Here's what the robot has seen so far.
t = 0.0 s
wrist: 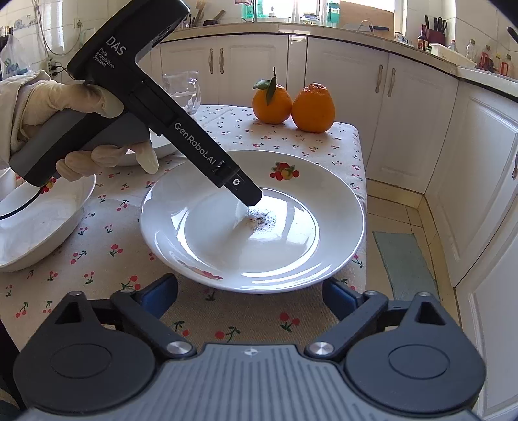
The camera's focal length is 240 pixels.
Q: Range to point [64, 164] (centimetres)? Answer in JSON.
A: {"value_cm": 13.1}
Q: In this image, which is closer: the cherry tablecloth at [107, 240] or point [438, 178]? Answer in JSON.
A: {"value": "cherry tablecloth at [107, 240]"}
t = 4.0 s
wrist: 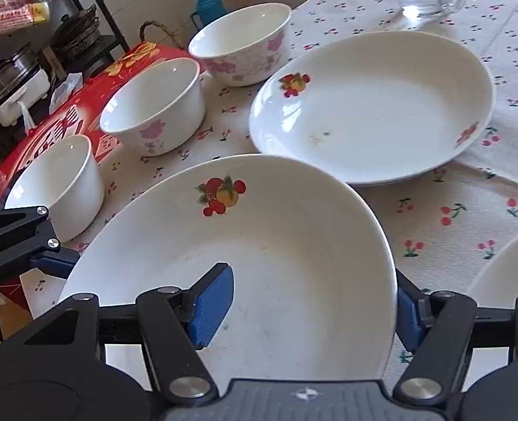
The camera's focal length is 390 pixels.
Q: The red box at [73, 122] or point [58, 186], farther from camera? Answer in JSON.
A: {"value": "red box at [73, 122]"}
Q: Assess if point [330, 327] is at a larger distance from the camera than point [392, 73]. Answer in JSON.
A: {"value": false}
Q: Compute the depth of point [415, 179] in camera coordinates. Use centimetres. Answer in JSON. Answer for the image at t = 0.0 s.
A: {"value_cm": 105.6}
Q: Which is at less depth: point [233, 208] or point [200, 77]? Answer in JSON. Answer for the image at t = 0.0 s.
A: {"value": "point [233, 208]"}
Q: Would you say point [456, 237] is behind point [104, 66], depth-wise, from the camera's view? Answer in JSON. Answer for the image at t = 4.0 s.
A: {"value": false}
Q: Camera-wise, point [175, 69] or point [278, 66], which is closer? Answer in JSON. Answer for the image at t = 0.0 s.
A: {"value": "point [278, 66]"}
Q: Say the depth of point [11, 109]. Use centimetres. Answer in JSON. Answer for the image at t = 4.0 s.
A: {"value_cm": 107.3}
